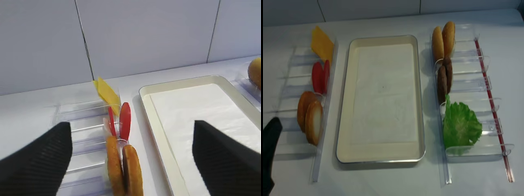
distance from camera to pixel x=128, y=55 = 626 millimeters
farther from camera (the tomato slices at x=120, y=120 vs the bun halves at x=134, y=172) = the tomato slices
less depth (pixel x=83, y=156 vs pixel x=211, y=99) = pixel x=83, y=156
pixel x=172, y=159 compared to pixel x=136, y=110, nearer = pixel x=172, y=159
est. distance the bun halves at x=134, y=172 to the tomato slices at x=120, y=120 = 170 millimeters
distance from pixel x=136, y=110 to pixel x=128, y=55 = 188 millimeters
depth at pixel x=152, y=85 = 582 millimeters
